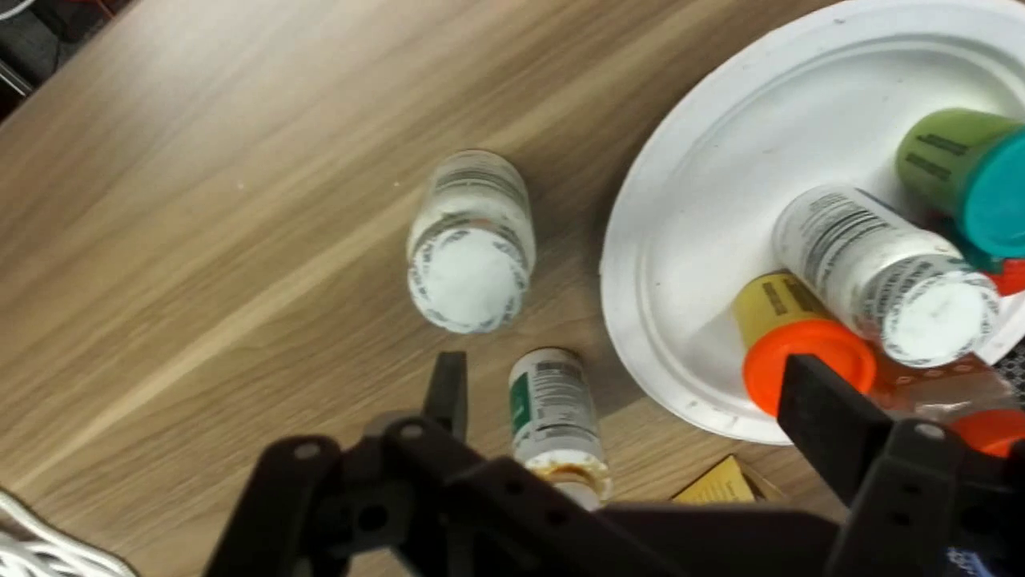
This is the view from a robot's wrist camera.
With a dark bar growing down from the image's top, would the white bottle at pixel (891, 277) stay uncovered longer than the small bottle at pixel (556, 443)?
no
Should a rope on the white bottle at pixel (891, 277) be pulled leftwards to centre it in the frame?
yes
